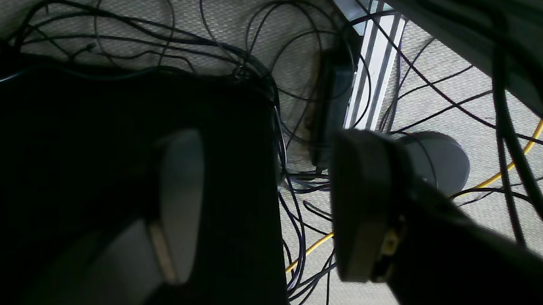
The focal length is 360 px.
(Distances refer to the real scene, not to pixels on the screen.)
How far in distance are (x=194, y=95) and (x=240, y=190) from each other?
0.240 metres

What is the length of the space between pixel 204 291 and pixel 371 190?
0.230 m

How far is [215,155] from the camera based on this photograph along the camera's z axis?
0.435 meters

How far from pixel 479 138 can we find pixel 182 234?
822 mm

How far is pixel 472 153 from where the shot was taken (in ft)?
2.574

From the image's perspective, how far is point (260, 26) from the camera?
614 mm

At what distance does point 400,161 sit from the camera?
88 mm

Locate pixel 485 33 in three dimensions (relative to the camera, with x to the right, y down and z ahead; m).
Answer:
(0.143, -0.079, 0.240)

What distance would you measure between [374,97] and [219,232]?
443 mm

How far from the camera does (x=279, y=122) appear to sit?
66.6 cm

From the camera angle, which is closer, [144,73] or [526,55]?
[526,55]

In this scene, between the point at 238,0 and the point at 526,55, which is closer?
the point at 526,55

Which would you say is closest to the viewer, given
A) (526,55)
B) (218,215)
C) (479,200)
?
(526,55)

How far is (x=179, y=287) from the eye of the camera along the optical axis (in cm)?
27.5

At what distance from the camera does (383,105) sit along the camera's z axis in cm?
68.8

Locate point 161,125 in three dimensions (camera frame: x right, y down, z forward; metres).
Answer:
(-0.149, -0.036, 0.487)

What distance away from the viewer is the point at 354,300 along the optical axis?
40.04 inches

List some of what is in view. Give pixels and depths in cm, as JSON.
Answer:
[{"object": "black box", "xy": [216, 211], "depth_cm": 35.3}]
